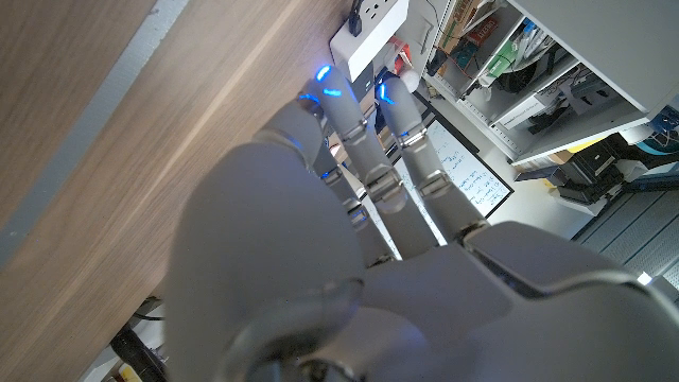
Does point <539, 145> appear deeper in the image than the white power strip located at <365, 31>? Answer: yep
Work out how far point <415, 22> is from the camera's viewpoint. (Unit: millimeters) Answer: 1507
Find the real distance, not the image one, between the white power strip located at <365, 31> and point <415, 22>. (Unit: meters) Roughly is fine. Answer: 1.47
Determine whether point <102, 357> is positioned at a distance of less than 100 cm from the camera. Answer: yep
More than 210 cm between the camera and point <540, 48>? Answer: nope
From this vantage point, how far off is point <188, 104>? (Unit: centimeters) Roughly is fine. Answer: 27
